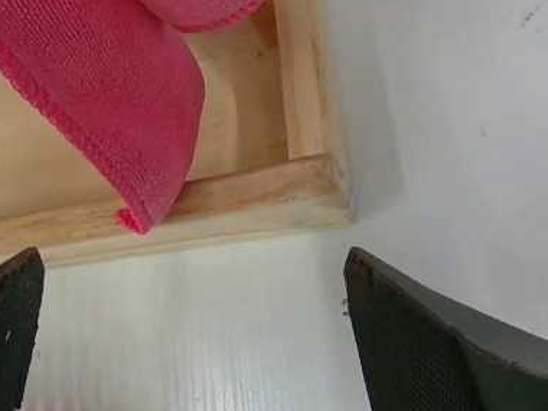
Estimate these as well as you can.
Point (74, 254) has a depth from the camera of 0.261 m.
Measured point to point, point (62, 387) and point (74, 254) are 0.070 m apart.
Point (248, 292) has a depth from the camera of 0.260 m.
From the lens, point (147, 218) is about 0.196 m away.
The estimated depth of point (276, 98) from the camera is 0.275 m.
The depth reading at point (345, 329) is 0.245 m.
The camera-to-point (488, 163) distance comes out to 0.246 m.
